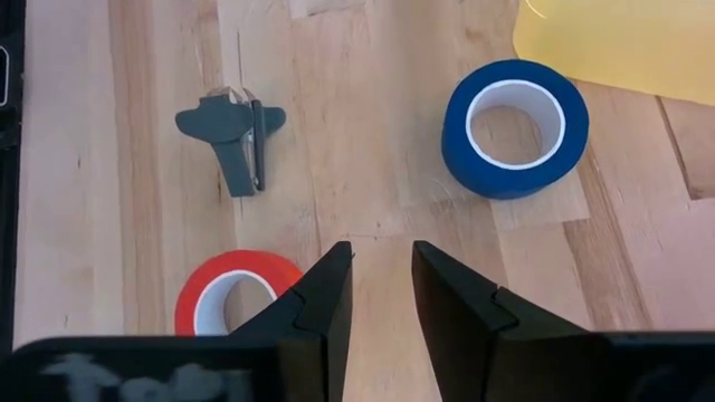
1. To bring the red tape roll at column 199, row 319 to the blue tape roll at column 517, row 84, should the robot move it toward the left or the right side of the image?
Right.
2. Image question: is the red tape roll at column 199, row 319 up or down from the blue tape roll at column 517, row 84?
Down.
3. Is the blue tape roll at column 517, row 84 more than 10 cm wide? Write 1 for yes and 0 for no.
0
